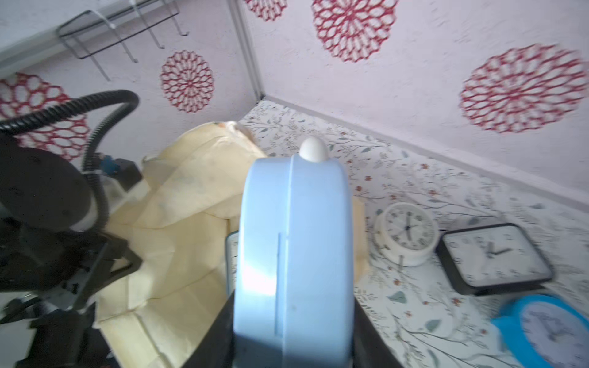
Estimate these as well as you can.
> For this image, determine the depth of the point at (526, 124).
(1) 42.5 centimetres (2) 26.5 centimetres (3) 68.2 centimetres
1
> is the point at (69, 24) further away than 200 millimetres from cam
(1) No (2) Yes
2
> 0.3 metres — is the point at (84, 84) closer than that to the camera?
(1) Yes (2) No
2
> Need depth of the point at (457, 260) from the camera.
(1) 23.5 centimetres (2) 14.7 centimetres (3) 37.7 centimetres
3
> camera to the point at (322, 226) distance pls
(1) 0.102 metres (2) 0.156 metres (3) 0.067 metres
3
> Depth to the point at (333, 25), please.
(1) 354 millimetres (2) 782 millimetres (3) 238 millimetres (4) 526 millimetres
4
